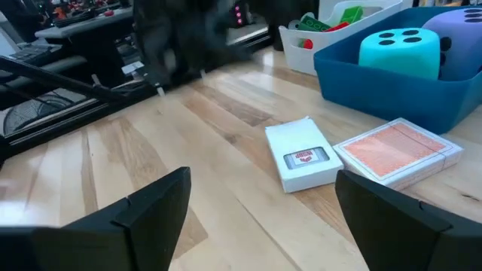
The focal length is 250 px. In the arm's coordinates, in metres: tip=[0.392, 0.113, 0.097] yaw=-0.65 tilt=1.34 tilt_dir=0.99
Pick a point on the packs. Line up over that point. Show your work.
Packs: at (305, 154)
Going straight down, the gripper lands: below the picture
Offset right in the picture ≈ 0.034 m
Offset up in the picture ≈ 0.122 m
Picture right, in the arm's axes = (cos(yaw), sin(yaw)) = (cos(-0.65), sin(-0.65)) = (0.796, -0.605)
Picture up, in the arm's axes = (-sin(yaw), cos(yaw)) = (0.605, 0.796)
Move = offset right · picture right + offset up · picture up = 0.034 · (0.796, -0.605) + 0.122 · (0.605, 0.796) = (0.101, 0.077) m
New position = tip + move = (0.392, 0.113) + (0.101, 0.077) = (0.493, 0.190) m
Length of the move = √(0.101² + 0.077²) = 0.127 m
Lined up to begin with (within 0.02 m)? 0.127 ≥ 0.02, so no
